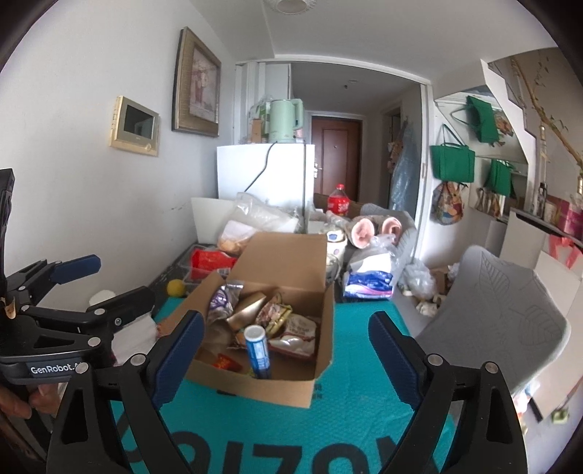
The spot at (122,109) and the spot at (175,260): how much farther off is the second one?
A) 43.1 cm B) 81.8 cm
A)

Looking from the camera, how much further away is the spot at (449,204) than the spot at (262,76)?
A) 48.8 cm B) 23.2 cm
B)

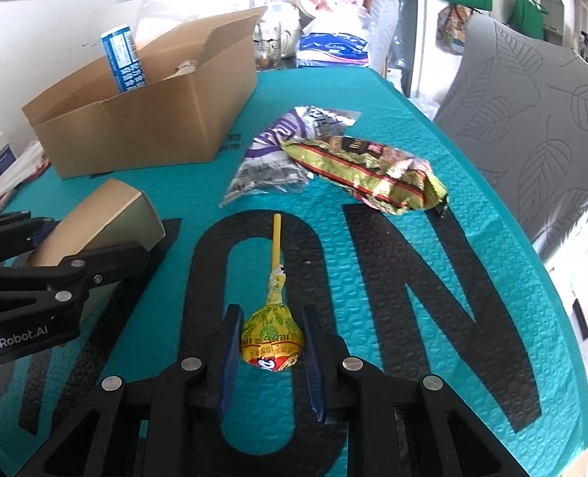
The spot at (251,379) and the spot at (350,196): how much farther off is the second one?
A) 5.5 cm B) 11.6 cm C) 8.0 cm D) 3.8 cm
C)

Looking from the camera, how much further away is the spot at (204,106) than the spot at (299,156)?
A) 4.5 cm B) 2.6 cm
A)

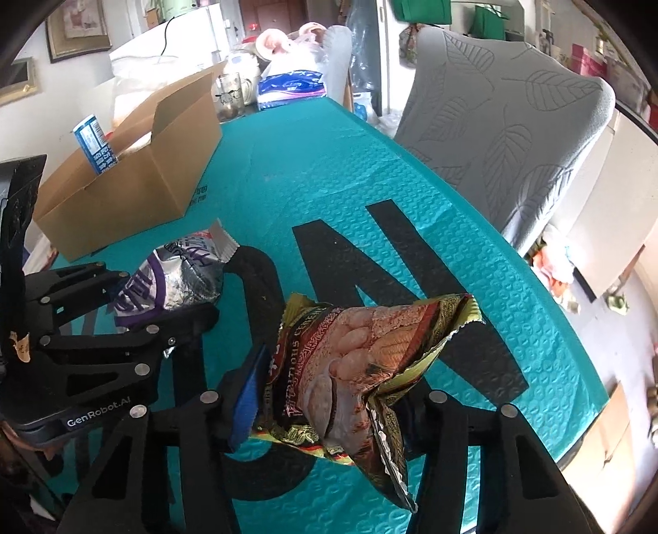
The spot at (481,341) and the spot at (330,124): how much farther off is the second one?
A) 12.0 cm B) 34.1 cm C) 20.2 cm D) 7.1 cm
C)

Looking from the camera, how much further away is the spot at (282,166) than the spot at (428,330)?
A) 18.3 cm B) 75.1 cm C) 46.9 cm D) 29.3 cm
A)

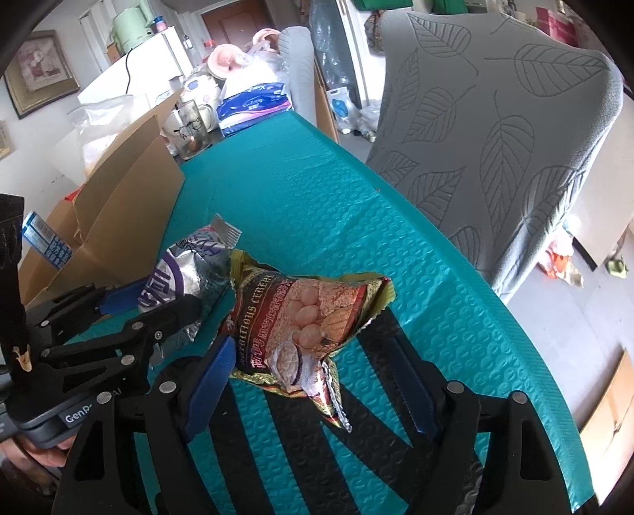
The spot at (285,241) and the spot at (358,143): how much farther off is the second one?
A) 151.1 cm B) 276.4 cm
A)

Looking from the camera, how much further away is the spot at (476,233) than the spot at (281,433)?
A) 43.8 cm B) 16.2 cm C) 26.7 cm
B)

